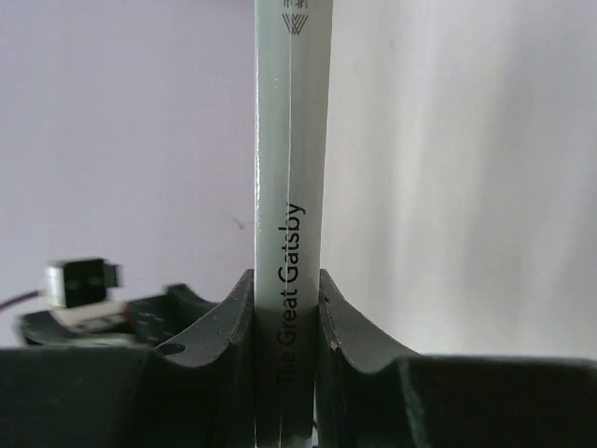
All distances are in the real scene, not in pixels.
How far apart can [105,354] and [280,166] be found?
64mm

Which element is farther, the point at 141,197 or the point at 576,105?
the point at 141,197

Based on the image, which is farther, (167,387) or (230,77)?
(230,77)

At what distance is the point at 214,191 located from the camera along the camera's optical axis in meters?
0.708

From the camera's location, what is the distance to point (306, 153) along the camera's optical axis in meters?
0.092

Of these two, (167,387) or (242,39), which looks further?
(242,39)

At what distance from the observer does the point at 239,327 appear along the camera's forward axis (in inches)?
3.44

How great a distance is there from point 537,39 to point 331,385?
29.5 centimetres

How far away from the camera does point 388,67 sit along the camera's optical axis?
0.439 m

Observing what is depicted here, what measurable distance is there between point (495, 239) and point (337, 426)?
0.262m

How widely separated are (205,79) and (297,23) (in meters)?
0.678

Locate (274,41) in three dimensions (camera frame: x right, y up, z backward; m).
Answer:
(-0.006, 0.044, -0.086)

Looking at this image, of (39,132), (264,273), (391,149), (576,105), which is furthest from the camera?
(39,132)

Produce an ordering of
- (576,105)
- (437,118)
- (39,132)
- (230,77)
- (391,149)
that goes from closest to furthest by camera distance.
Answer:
(576,105), (437,118), (391,149), (39,132), (230,77)

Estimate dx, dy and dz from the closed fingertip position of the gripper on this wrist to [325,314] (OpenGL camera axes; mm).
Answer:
(11, -3, 52)

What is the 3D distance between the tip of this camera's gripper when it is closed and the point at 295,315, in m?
0.051

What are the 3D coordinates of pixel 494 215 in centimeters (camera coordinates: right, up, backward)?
(15.3, 0.9, -28.3)

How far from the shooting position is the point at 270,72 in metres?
0.087

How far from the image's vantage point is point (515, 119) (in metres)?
0.270

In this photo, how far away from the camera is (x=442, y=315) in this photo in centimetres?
33.1

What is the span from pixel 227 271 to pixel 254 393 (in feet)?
2.079

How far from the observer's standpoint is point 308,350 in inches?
3.94

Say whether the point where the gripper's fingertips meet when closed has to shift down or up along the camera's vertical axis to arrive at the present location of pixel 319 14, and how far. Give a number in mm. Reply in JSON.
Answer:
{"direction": "up", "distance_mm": 72}

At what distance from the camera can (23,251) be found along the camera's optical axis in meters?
0.606

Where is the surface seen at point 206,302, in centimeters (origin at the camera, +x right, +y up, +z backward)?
(-7.7, -6.3, -30.6)

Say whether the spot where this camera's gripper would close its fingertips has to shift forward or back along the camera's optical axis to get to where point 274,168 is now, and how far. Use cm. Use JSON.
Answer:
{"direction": "back", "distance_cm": 5.8}

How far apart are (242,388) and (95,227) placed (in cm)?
66.6
